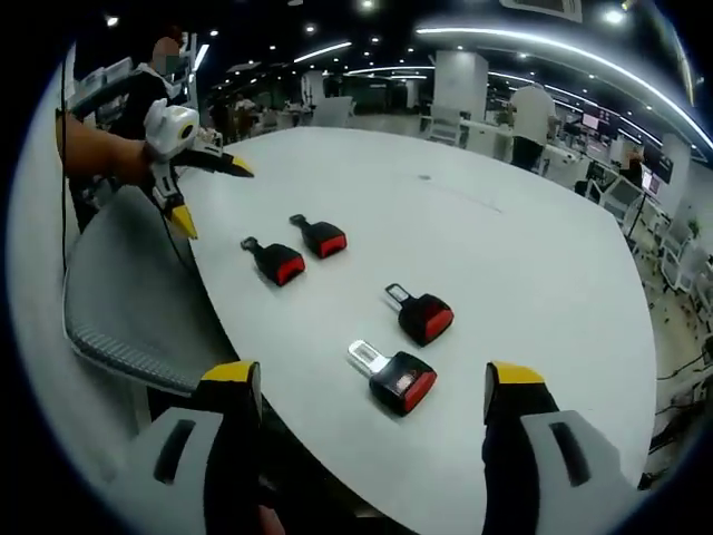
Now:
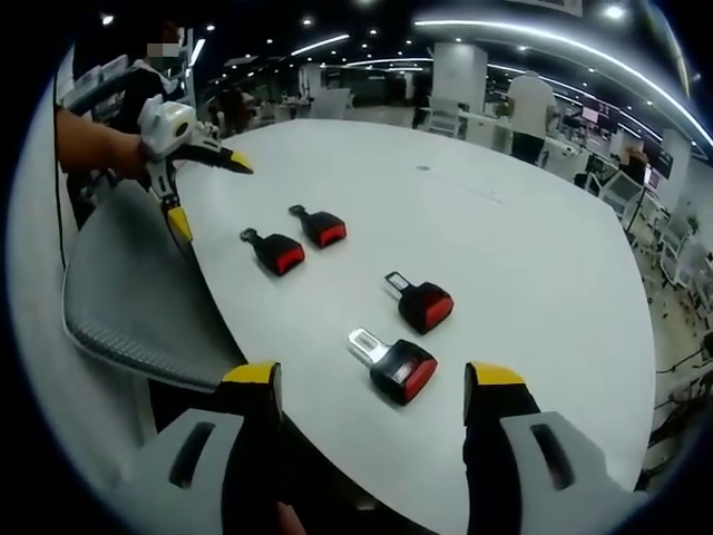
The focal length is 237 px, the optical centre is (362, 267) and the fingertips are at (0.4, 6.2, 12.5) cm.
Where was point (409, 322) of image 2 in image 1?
[409, 334]
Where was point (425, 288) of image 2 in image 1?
[425, 299]
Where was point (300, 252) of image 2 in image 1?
[300, 262]
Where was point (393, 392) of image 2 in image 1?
[392, 404]
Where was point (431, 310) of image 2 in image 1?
[431, 322]
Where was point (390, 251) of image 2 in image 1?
[391, 261]
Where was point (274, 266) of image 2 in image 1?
[274, 277]
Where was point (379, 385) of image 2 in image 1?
[378, 396]
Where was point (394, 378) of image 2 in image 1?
[393, 390]
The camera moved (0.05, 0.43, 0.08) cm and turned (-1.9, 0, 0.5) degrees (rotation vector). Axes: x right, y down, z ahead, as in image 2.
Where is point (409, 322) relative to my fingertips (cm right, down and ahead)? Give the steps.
In image 1: (409, 334)
Lens distortion: small
With the camera's turn undone = (409, 334) rotated by (1.9, 0, -0.5) degrees = (409, 325)
Disparity in y = 325 - 322 = 3 px, too small to triangulate
Estimated depth: about 26.7 cm
Right of the camera: about 5.5 cm
Down from the camera: about 6.5 cm
Offset = (right, down, depth) - fingertips = (5.5, 6.5, 26.7) - (0.4, 6.2, 12.5) = (5.1, 0.3, 14.2) cm
Between the fingers? no
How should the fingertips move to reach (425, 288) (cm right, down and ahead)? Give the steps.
In image 1: (425, 299)
Lens distortion: small
With the camera's turn undone = (425, 299) rotated by (1.9, 0, -0.5) degrees = (425, 290)
Disparity in y = 290 - 288 = 2 px, too small to triangulate
Estimated depth: about 27.2 cm
Right of the camera: about 7.4 cm
Down from the camera: about 2.5 cm
Offset = (right, down, depth) - fingertips = (7.4, 2.5, 27.2) - (0.4, 6.2, 12.5) = (7.0, -3.7, 14.7) cm
Between the fingers? no
